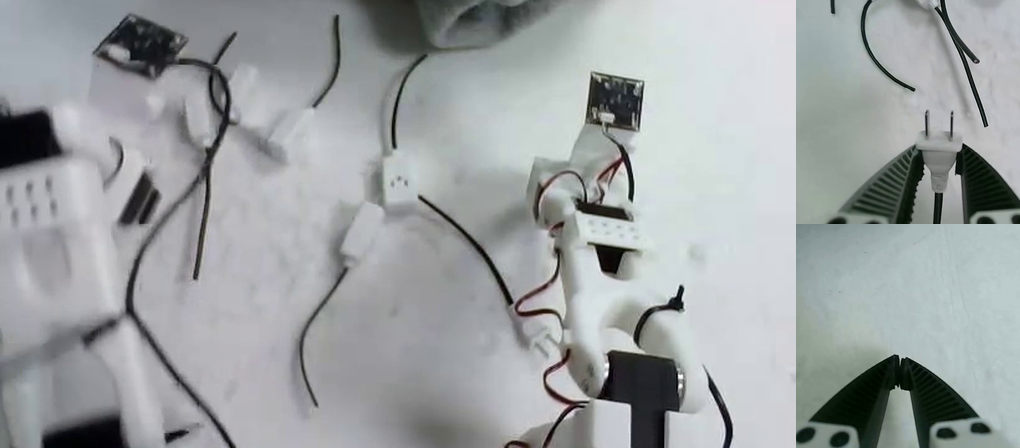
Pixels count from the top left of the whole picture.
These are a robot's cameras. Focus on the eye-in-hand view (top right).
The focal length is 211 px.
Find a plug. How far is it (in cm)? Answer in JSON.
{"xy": [938, 141], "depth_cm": 12.0}
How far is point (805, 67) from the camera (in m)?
0.250
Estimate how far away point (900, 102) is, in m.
0.248
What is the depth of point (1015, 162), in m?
0.246
